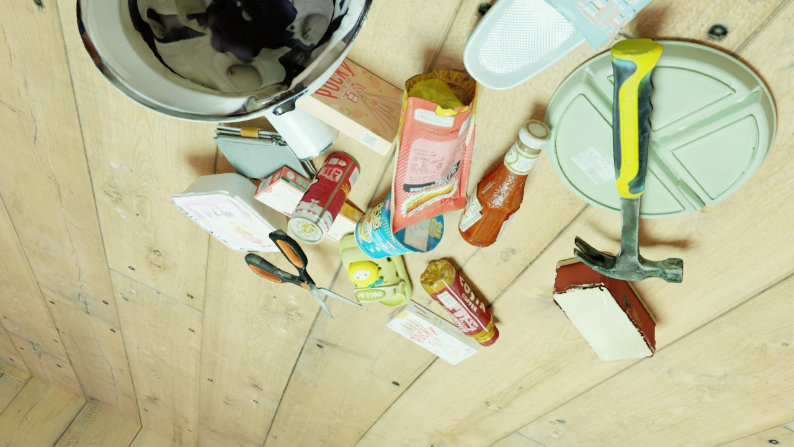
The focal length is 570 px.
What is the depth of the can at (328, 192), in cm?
77.5
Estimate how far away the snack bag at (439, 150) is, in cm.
68.4
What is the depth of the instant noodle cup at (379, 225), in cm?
81.4
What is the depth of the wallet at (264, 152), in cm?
82.7
